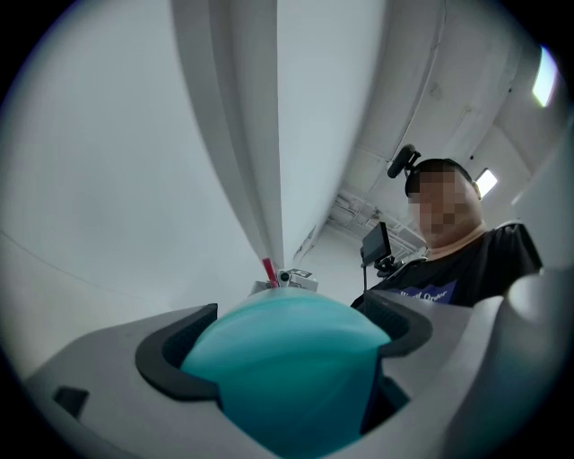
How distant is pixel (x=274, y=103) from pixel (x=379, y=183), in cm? ~225.4 cm
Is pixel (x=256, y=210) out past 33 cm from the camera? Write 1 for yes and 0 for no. 1
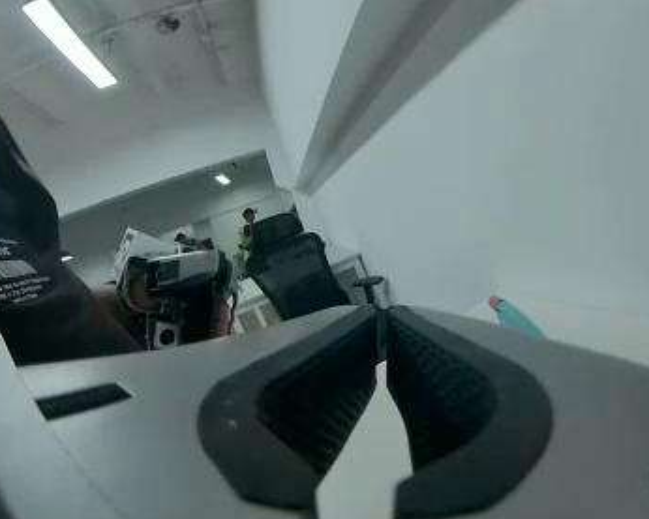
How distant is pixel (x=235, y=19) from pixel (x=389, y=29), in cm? ~250.8 cm
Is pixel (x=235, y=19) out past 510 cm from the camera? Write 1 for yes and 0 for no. 0
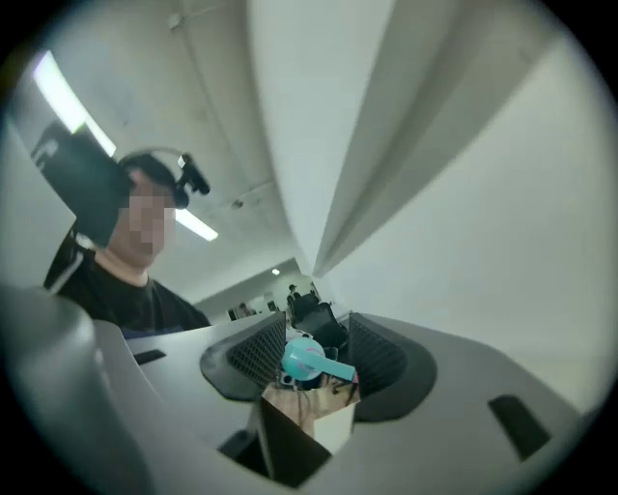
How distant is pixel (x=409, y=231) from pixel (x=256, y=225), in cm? ~359.8 cm
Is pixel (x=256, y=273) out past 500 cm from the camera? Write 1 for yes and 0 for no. 0
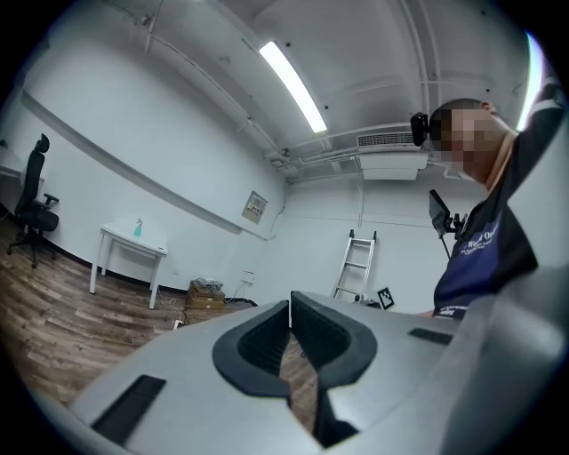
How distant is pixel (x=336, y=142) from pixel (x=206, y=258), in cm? ~319.9 cm
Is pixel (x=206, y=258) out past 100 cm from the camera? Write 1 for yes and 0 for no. 1
